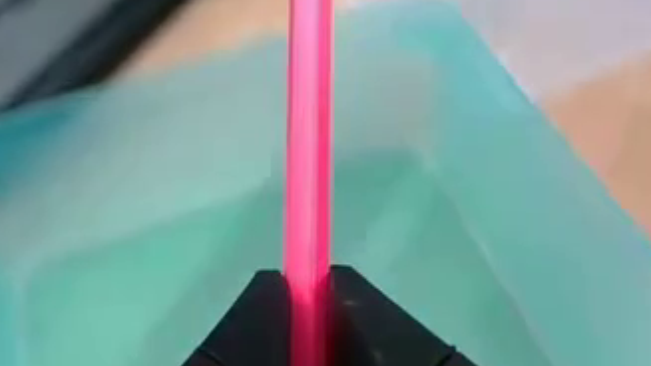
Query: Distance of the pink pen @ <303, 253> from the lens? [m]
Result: Maybe 0.101 meters.
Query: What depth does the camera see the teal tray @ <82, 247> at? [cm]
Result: I'd estimate 24.2 centimeters.
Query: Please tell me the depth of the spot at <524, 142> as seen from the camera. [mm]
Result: About 206 millimeters from the camera.
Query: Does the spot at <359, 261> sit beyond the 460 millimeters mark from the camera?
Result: Nope.
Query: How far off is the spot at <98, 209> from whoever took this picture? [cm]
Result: 24.3 centimeters, roughly.
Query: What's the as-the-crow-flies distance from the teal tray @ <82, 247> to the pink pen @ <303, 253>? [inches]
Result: Close to 6.6 inches.
